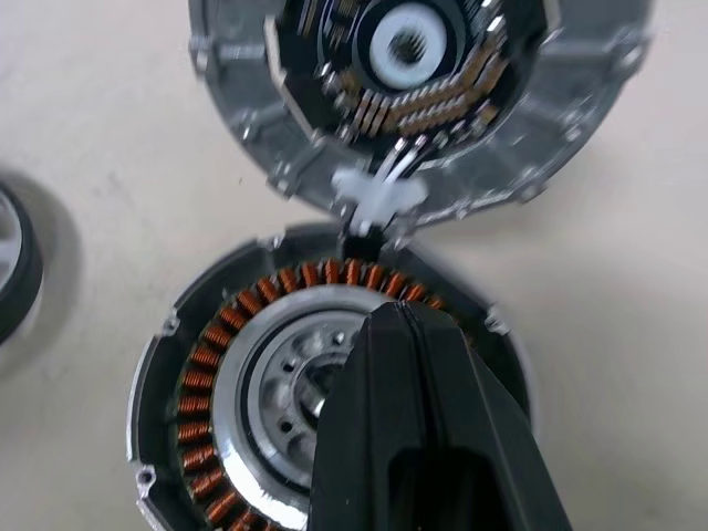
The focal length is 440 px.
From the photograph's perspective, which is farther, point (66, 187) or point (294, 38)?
point (66, 187)

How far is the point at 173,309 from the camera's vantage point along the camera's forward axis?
11.0 cm

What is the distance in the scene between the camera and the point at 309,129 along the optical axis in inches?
4.27

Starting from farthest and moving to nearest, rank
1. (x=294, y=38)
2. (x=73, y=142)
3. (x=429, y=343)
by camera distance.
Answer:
(x=73, y=142), (x=294, y=38), (x=429, y=343)

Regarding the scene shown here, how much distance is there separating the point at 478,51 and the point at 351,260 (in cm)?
6.2

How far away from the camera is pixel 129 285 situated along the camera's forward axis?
0.462ft

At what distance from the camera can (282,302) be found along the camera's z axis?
0.386ft

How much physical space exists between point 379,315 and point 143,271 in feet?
0.298

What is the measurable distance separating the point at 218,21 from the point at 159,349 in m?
0.076

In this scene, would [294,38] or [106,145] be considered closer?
[294,38]

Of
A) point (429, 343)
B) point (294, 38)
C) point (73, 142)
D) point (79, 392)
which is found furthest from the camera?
point (73, 142)

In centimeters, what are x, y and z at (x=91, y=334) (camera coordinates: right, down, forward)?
(-7.9, 2.2, 13.3)

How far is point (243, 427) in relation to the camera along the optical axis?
102 millimetres

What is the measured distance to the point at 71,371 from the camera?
0.419 ft

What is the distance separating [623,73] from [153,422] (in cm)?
12.9

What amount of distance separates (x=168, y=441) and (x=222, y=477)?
0.015 meters

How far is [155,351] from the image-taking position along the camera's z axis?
0.104 meters

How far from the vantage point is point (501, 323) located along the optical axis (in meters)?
0.112

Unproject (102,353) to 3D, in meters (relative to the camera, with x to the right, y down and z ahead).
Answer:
(-0.075, 0.027, 0.131)

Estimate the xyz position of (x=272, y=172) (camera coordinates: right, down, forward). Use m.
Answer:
(-0.020, -0.024, 0.114)

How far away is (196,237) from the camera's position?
0.150m

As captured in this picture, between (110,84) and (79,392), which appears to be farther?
(110,84)

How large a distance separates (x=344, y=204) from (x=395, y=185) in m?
0.015
